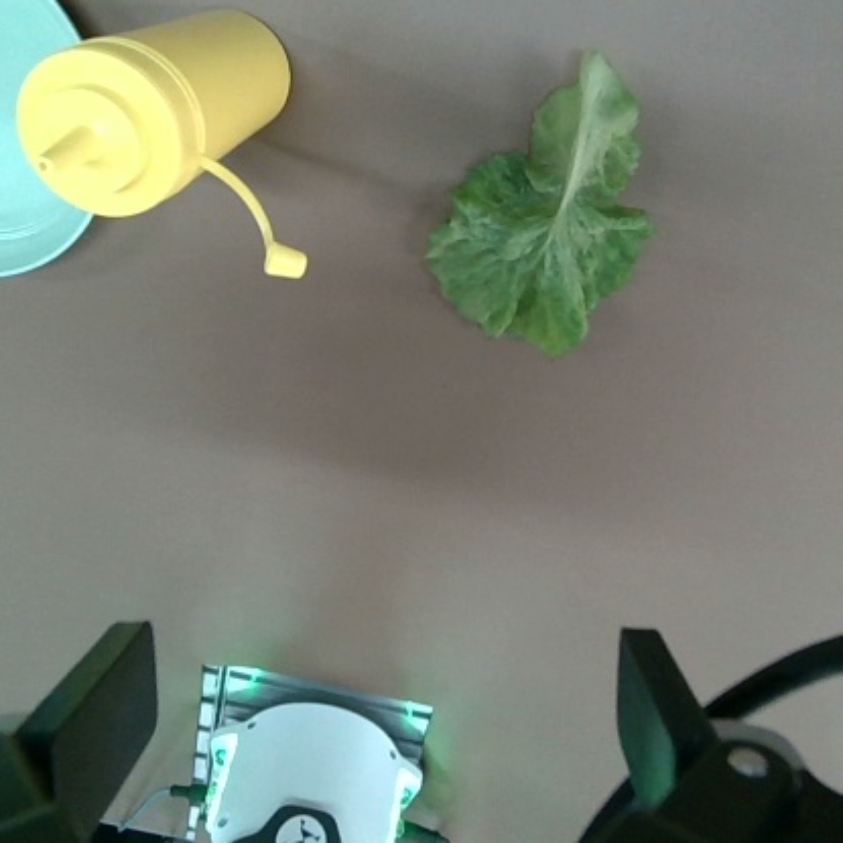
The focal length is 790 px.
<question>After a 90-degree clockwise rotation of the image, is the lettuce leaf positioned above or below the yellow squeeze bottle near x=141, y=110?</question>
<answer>below</answer>
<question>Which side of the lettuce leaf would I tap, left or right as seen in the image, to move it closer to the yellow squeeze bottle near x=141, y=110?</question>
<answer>right</answer>
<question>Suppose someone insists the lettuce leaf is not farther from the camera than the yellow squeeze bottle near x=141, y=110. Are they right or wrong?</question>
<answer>wrong</answer>
